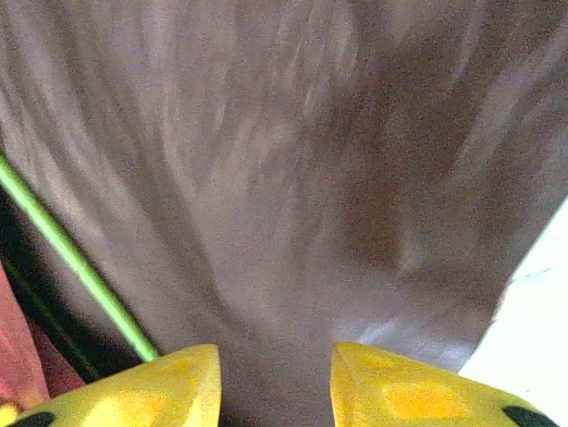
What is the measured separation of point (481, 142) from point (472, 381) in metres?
0.05

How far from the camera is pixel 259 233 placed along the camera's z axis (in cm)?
12.5

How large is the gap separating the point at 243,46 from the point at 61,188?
97mm

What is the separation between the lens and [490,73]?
0.08m

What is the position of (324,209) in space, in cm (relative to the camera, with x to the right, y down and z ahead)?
(1.1, -0.1, 11.1)

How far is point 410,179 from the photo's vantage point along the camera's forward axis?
0.10 m

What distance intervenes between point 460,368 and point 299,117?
8.2 centimetres

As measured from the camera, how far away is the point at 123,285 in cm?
17.0

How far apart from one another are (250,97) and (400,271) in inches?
2.31

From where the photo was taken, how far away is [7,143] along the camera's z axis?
0.15 m

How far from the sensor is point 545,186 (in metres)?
0.09

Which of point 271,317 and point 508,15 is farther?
point 271,317

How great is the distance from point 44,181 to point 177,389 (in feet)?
0.39

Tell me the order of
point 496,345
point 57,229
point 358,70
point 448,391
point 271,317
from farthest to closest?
1. point 57,229
2. point 271,317
3. point 496,345
4. point 358,70
5. point 448,391

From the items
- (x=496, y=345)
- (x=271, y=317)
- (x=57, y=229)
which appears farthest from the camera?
(x=57, y=229)

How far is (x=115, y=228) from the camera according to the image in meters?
0.15

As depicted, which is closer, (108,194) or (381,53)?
(381,53)

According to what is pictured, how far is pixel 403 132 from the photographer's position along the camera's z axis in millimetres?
93

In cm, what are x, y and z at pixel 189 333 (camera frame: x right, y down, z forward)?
(-3.7, 4.7, 16.7)

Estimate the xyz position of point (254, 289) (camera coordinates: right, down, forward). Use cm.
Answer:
(-1.0, 2.4, 13.9)

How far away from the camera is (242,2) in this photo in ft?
0.30

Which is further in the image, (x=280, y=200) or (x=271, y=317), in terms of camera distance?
(x=271, y=317)
